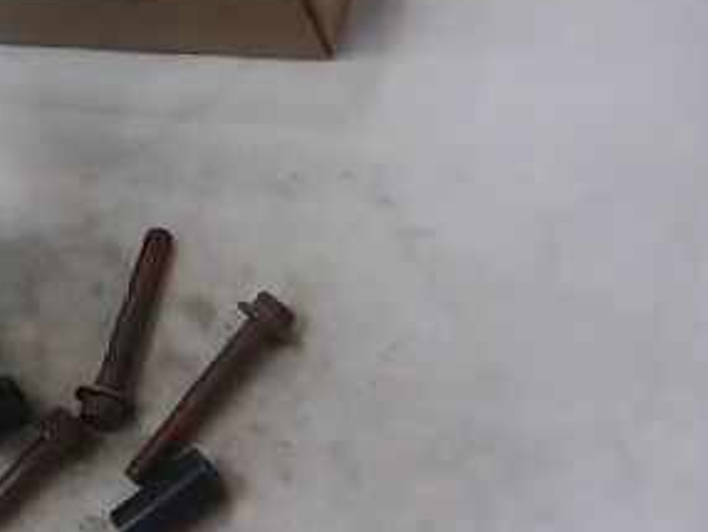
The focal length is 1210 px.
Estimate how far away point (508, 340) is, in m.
0.375
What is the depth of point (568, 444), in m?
0.356
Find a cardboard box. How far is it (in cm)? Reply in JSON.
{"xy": [280, 11], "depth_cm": 41.8}
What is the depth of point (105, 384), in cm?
40.2
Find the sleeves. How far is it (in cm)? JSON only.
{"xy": [172, 503], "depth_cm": 37.4}
